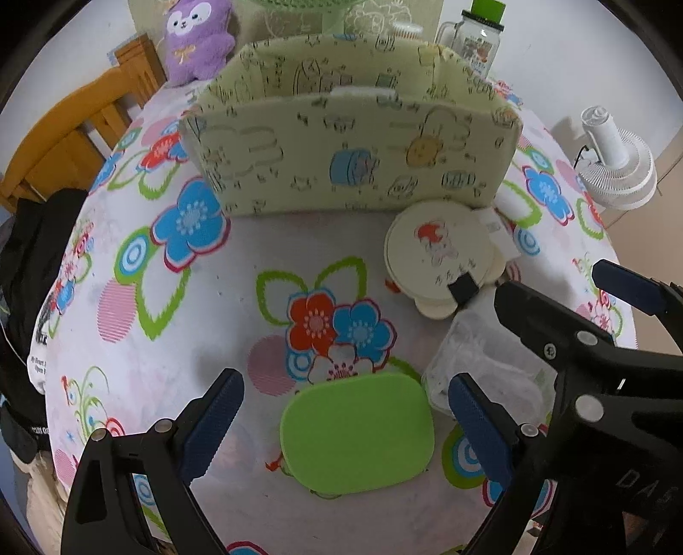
1. Distance between pixel (389, 116) and pixel (527, 414) please
A: 9.3 cm
B: 76.5 cm
C: 37.9 cm
D: 18.8 cm
D
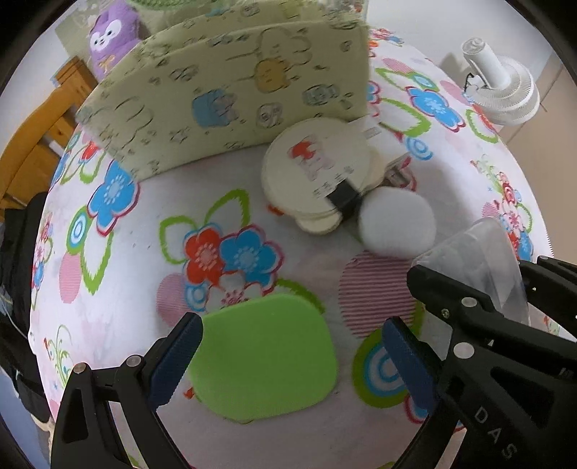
2. Distance between pixel (106, 292) and pixel (161, 246) please
A: 3.6 cm
B: 7.2 cm
C: 1.8 cm
D: 14.2 cm
B
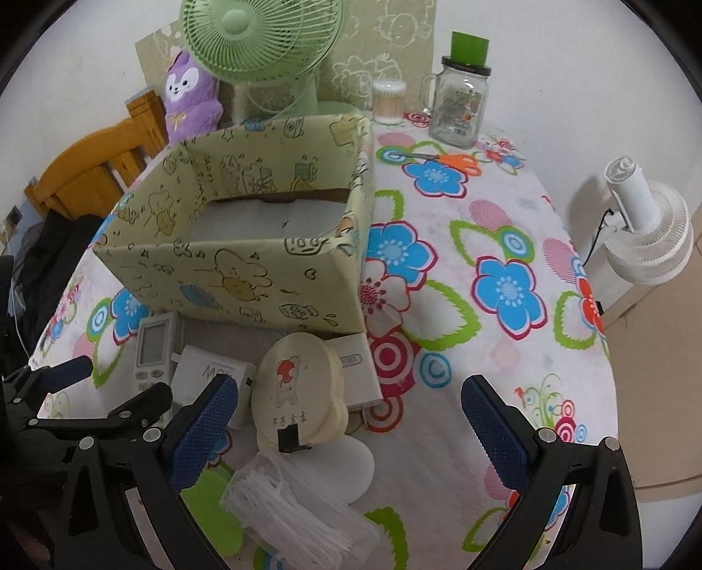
3. Distance between pixel (116, 305) and pixel (443, 116) please
A: 49.6 cm
B: 30.3 cm
C: 81.2 cm
D: 133.0 cm
A
